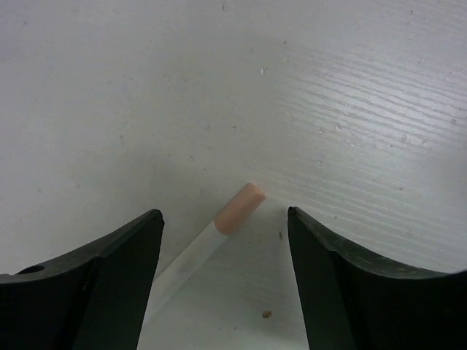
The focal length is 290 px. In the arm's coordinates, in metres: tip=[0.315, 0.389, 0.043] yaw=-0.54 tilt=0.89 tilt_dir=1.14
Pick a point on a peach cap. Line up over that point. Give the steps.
Peach cap: pixel (236, 211)
Where the gripper would land: (228, 211)
Gap right in the picture ≈ 0.004 m
Gap up in the picture ≈ 0.000 m
Picture right, in the arm's axes = (cos(yaw), sin(yaw)) = (cos(-0.54), sin(-0.54)) = (0.858, -0.514)
Picture up, in the arm's axes = (-sin(yaw), cos(yaw)) = (0.514, 0.858)
Move = gap right × picture right + gap up × picture up = 0.004 × (0.858, -0.514) + 0.000 × (0.514, 0.858) = (0.003, -0.002) m
Target = tip + move = (0.315, 0.389) + (0.003, -0.002) = (0.318, 0.387) m
Distance to move = √(0.003² + (-0.002)²) = 0.004 m
Lined up before the move (within 0.02 m)? 0.004 < 0.02, so yes
